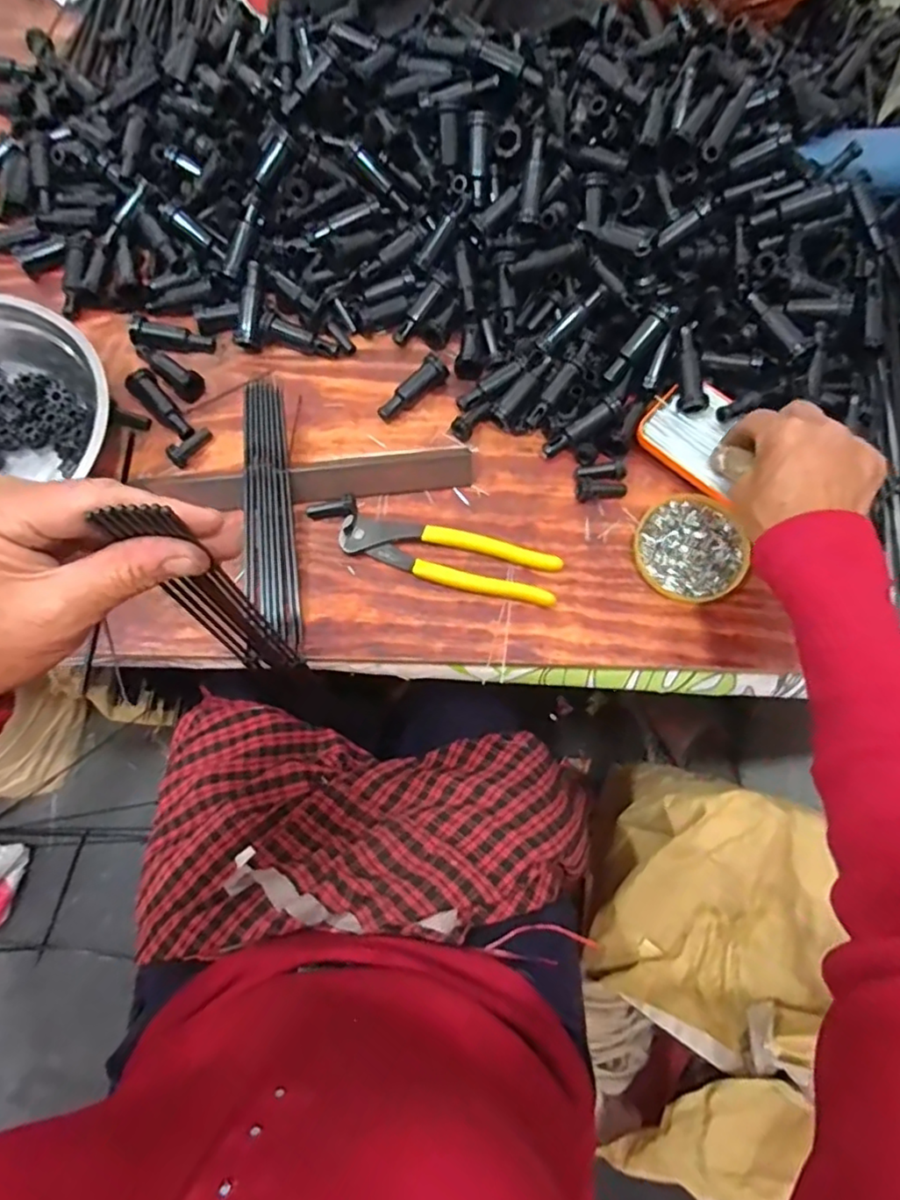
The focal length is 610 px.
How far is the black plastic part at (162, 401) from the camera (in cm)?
50.1
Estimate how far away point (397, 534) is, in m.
0.46
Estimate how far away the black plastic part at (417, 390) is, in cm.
50.6
